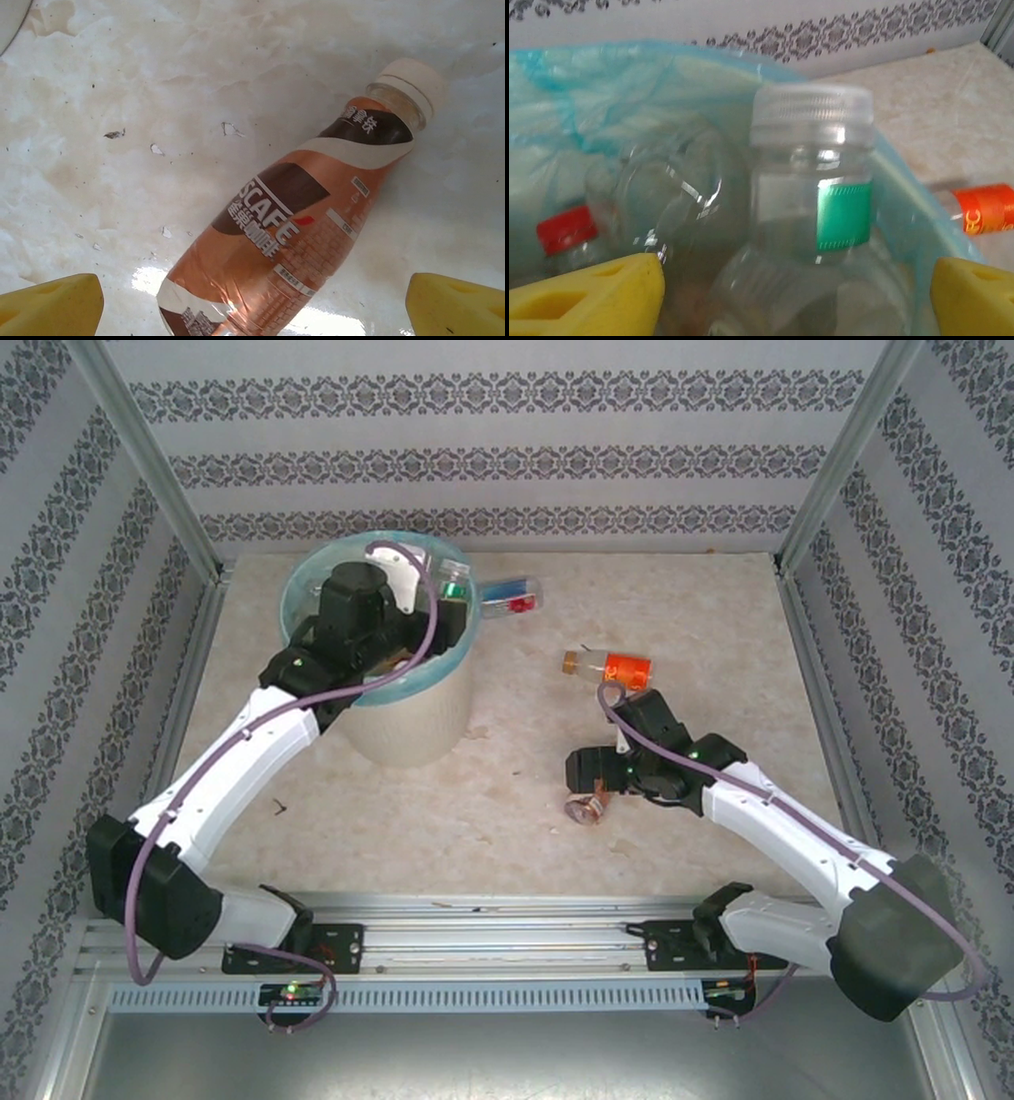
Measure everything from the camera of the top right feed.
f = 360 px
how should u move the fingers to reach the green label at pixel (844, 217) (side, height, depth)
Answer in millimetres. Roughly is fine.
Shift 14 mm to the right, 5 mm up and 18 mm forward.
